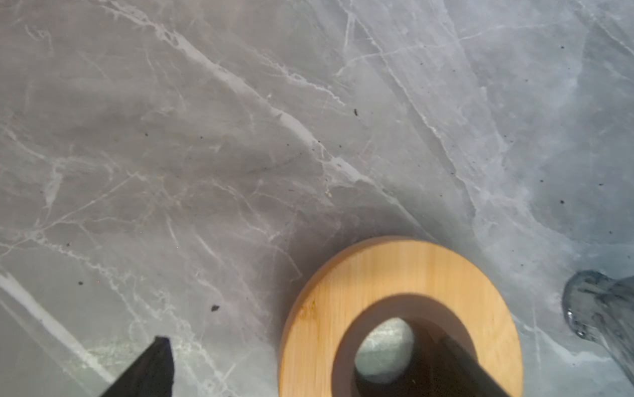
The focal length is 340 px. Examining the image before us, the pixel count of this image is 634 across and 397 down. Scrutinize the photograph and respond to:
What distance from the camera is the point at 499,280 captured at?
0.174 meters

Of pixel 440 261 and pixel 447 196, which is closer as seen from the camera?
pixel 440 261

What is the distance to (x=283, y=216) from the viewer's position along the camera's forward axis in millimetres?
156

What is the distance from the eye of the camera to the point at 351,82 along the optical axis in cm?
15.8

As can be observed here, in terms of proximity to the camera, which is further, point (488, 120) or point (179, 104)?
point (488, 120)

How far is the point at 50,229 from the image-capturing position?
140 millimetres

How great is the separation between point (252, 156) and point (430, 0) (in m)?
0.115

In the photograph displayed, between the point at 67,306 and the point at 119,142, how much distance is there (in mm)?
68

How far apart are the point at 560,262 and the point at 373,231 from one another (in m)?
0.100

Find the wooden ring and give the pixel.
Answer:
(401, 273)

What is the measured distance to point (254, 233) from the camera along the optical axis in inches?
6.07

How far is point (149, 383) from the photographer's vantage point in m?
0.080

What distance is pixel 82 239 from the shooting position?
0.142 m

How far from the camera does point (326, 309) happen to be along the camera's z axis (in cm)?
13.4

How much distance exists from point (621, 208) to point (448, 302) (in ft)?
0.397

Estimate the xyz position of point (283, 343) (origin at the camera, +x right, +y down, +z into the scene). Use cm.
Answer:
(-1.3, 5.2, 13.7)

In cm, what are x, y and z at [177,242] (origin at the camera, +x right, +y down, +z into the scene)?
(-6.1, 1.7, 14.9)
